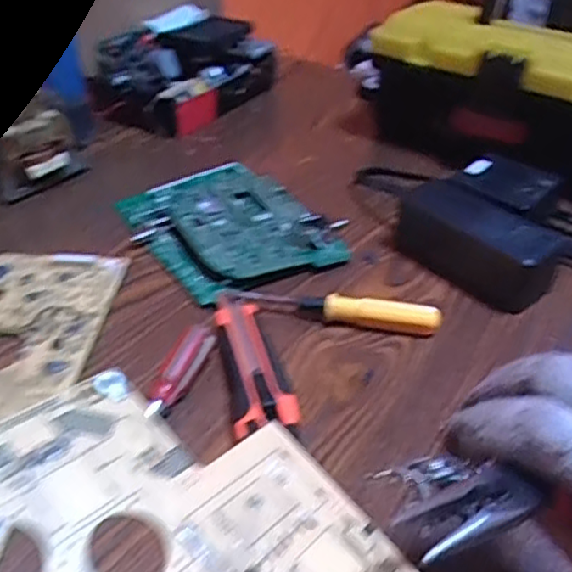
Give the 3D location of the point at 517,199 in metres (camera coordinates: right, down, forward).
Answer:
(0.193, -0.072, 0.531)

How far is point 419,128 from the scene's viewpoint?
0.674 m

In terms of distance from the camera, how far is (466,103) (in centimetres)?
61.3

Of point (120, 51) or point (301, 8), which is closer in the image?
point (120, 51)

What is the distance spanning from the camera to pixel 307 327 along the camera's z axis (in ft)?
1.570

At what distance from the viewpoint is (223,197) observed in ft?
1.961

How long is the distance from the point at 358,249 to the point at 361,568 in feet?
1.193

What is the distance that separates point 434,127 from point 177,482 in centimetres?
54.4

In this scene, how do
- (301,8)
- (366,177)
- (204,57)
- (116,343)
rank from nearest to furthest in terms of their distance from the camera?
1. (116,343)
2. (366,177)
3. (204,57)
4. (301,8)

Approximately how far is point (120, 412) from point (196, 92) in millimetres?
596

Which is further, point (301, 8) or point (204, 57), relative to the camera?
point (301, 8)

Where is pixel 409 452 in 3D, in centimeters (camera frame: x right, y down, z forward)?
(7.5, 10.2, 38.9)

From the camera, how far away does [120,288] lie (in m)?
0.514

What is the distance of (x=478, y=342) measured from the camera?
46.7 cm

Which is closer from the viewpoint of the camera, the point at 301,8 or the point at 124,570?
the point at 124,570

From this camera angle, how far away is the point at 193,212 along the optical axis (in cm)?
56.8

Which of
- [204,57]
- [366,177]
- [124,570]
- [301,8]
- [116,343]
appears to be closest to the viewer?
[124,570]

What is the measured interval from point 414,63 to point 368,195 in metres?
0.151

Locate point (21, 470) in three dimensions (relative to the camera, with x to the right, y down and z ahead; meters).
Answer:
(-0.079, 0.055, 0.191)

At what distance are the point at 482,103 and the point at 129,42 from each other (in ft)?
1.348

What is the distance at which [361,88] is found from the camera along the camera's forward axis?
0.829 meters

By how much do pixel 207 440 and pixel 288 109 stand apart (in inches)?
20.12

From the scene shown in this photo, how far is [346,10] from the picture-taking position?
60.91 inches
